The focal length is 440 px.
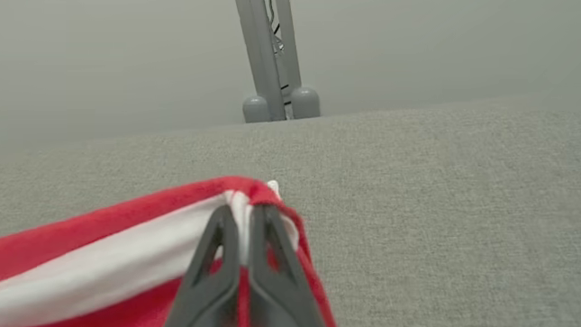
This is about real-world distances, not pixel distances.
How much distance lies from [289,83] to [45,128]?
0.41 meters

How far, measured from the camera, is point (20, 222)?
0.29 m

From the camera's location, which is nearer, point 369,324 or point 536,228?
point 369,324

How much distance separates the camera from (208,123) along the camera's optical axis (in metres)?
0.67

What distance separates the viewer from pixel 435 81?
611 mm

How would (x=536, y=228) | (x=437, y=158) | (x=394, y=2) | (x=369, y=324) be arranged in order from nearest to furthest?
(x=369, y=324) → (x=536, y=228) → (x=437, y=158) → (x=394, y=2)

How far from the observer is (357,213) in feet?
0.85

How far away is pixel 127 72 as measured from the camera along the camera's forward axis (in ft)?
2.02

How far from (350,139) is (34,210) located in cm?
22.9

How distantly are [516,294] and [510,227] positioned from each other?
0.137 feet

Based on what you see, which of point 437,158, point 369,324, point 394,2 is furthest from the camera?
point 394,2

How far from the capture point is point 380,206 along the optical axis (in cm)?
26.2

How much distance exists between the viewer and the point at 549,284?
213mm

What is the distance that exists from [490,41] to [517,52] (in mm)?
37

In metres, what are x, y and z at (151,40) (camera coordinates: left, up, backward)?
(0.189, 0.167, -0.581)

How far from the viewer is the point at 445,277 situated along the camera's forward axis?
0.22 metres

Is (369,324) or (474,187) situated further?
(474,187)

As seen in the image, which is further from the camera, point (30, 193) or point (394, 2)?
point (394, 2)

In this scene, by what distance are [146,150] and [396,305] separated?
0.23 m

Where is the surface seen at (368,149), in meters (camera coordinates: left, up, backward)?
(-0.052, 0.010, -0.312)

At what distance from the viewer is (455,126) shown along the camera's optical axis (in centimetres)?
32.3

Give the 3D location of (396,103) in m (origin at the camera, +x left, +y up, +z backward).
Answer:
(-0.144, 0.084, -0.635)

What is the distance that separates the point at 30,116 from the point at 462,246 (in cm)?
67.9
